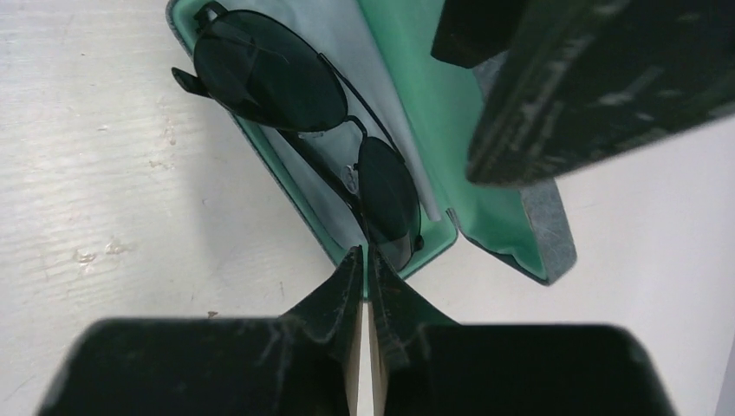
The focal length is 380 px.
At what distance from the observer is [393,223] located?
0.158m

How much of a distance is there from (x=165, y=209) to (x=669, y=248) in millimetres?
368

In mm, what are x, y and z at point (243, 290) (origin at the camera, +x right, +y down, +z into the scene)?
(-62, 42, 195)

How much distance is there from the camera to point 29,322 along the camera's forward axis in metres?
0.166

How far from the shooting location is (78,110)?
5.97 inches

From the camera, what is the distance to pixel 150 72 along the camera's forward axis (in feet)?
0.512

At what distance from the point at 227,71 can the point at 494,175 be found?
99mm

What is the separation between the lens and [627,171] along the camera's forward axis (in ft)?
0.862

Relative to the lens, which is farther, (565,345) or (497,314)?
(497,314)

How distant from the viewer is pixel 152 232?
0.173m

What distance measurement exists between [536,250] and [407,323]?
0.093 m

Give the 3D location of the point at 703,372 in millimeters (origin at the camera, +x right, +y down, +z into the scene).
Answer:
(348, 164, 374)

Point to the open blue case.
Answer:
(434,113)

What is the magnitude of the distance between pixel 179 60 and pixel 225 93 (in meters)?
0.052

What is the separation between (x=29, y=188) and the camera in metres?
0.153

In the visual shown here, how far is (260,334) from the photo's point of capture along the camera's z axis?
0.032 meters

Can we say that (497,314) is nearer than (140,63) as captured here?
No
